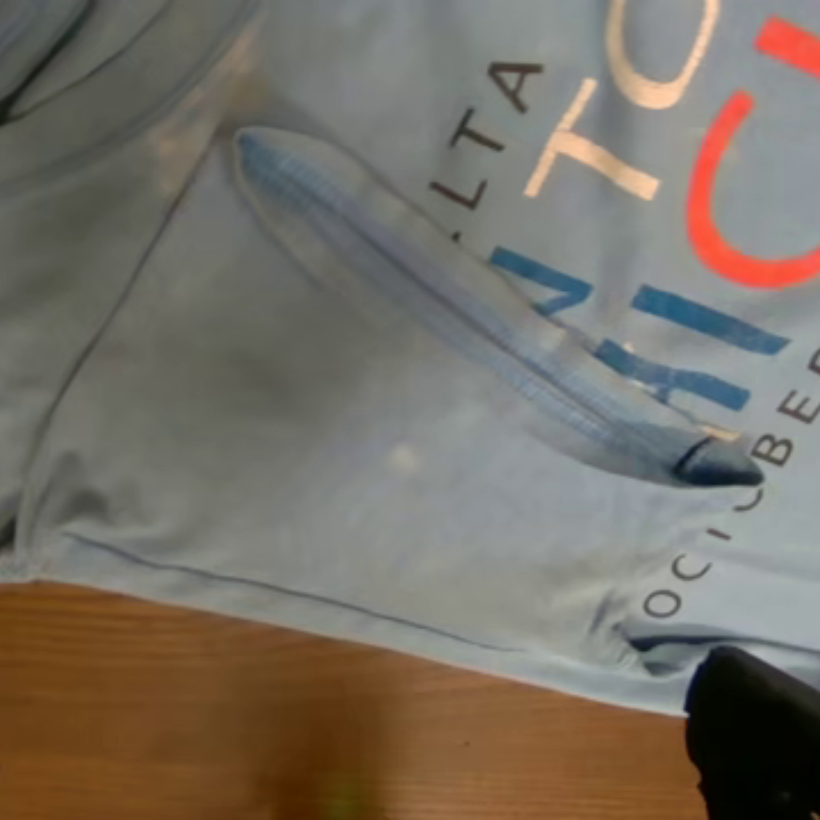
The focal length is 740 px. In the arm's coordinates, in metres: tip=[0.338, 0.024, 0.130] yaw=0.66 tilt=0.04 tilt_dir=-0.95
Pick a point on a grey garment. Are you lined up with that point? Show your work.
Grey garment: pixel (253, 413)
Going straight down, the gripper lands at: (342, 300)
Offset right in the image ≈ -0.029 m
Offset up in the image ≈ -0.039 m
Image right, in the arm's axes = (cos(yaw), sin(yaw)) = (cos(0.66), sin(0.66)) = (0.790, 0.613)
Image up, in the arm's axes = (-sin(yaw), cos(yaw)) = (-0.613, 0.790)
Move = offset right · image right + offset up · image up = -0.029 · (0.790, 0.613) + (-0.039) · (-0.613, 0.790) = (0.001, -0.049) m
Goal = tip + move = (0.338, 0.024) + (0.001, -0.049) = (0.339, -0.025) m
Length of the move = √(0.001² + (-0.049)²) = 0.049 m
Lined up (within 0.02 m)? 0.049 ≥ 0.02, so no
